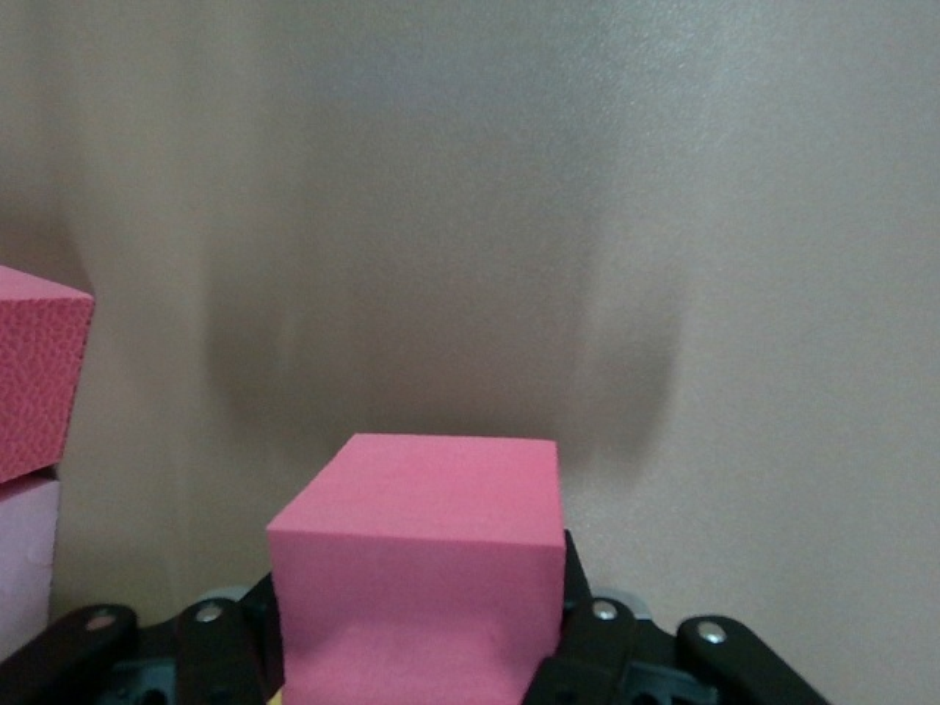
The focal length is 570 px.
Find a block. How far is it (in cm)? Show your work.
Position in the image: (419, 551)
Opposite edges: (273, 569), (563, 569)
Size in the image = 563 - 273 = 290 px
True size ~ 6.0 cm
Distance from the camera = focal length * true size / size in the image = 570 * 6.0 / 290 = 11.8 cm
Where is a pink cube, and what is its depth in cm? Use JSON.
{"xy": [27, 498], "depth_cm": 18.5}
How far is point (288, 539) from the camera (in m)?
0.117
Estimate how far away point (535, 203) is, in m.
0.168
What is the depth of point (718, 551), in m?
0.175
